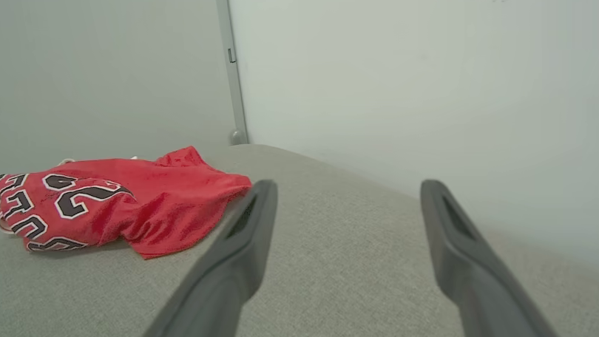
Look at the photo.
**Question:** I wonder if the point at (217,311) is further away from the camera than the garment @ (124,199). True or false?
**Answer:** false

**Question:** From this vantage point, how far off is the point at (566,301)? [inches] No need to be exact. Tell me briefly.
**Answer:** The range from the camera to the point at (566,301) is 12 inches.

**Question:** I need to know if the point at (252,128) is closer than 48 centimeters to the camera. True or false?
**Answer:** false

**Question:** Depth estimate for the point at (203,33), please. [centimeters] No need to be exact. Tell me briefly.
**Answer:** The point at (203,33) lies at roughly 91 centimeters from the camera.

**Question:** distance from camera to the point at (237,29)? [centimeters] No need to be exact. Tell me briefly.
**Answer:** Seen from the camera, the point at (237,29) lies at a depth of 94 centimeters.

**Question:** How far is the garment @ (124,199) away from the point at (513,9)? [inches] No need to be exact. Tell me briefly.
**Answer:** The actual distance between the garment @ (124,199) and the point at (513,9) is close to 22 inches.

